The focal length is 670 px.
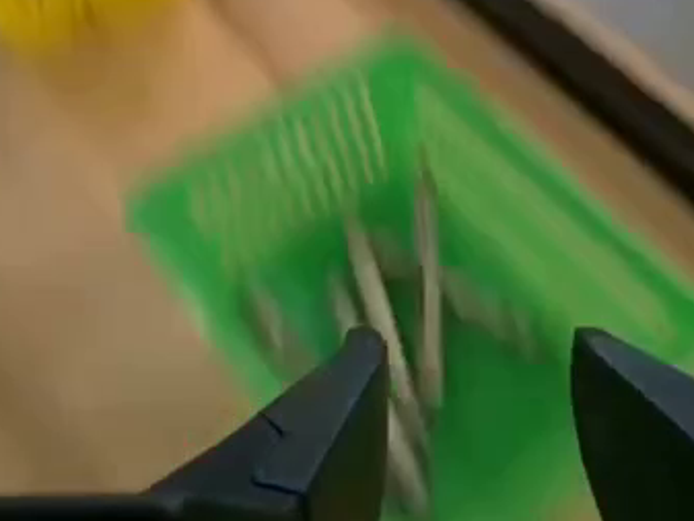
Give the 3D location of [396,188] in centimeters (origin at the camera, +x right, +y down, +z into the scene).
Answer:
(2.1, -2.9, 26.8)

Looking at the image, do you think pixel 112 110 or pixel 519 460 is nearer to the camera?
pixel 519 460

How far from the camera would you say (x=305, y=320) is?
249 mm

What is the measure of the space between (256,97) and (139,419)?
0.15m

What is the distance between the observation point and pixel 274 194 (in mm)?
243

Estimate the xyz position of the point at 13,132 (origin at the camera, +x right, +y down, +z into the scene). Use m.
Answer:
(-0.146, -0.057, 0.312)

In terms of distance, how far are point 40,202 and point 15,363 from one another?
0.230 ft

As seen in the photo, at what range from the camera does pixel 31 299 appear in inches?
10.66

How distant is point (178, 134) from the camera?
0.30m

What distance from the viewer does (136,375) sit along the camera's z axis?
0.25m

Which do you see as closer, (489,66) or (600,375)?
(600,375)

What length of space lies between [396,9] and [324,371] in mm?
275

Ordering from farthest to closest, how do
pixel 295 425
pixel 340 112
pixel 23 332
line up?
pixel 23 332
pixel 340 112
pixel 295 425

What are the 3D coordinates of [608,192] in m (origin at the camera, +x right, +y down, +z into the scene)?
(0.107, -0.028, 0.263)

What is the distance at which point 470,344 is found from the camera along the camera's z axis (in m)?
0.24

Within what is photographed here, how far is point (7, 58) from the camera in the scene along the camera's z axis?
1.097 ft

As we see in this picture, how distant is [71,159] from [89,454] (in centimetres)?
12.9

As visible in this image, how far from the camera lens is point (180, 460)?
235 millimetres

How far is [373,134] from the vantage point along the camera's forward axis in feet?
0.83

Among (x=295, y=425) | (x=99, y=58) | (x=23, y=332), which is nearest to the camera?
(x=295, y=425)

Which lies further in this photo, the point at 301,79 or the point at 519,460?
the point at 301,79

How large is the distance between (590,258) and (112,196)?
7.67 inches

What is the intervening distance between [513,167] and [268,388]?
10.4 centimetres
